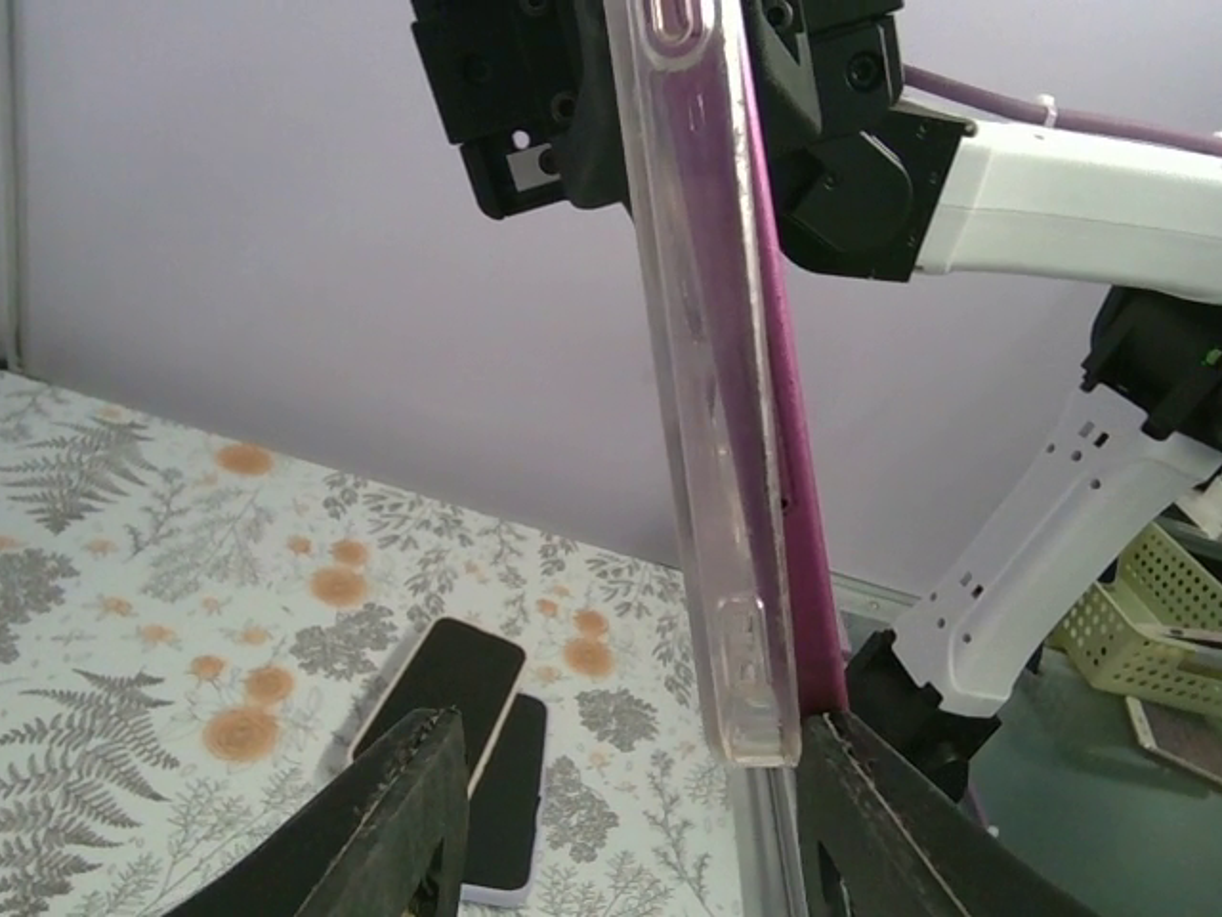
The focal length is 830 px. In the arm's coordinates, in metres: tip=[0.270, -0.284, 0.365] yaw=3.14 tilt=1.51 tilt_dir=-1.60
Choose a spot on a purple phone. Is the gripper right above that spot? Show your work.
Purple phone: pixel (804, 537)
Spot straight below the gripper: (634, 755)
Error right in the image ~ 0.007 m
Error up in the image ~ 0.002 m
Image right, in the arm's axes = (cos(yaw), sin(yaw)) = (cos(3.14), sin(3.14)) = (-1.000, 0.002)
Image up, in the arm's axes = (-sin(yaw), cos(yaw)) = (-0.002, -1.000)
Move = error right * image right + error up * image up = 0.007 * (-1.000, 0.002) + 0.002 * (-0.002, -1.000) = (-0.007, -0.002) m
New position = tip + move = (0.270, -0.284) + (-0.007, -0.002) = (0.263, -0.286) m
Length of the move = sqrt((-0.007)**2 + (-0.002)**2) = 0.007 m
Lined up (within 0.02 m)? 0.007 < 0.02, so yes
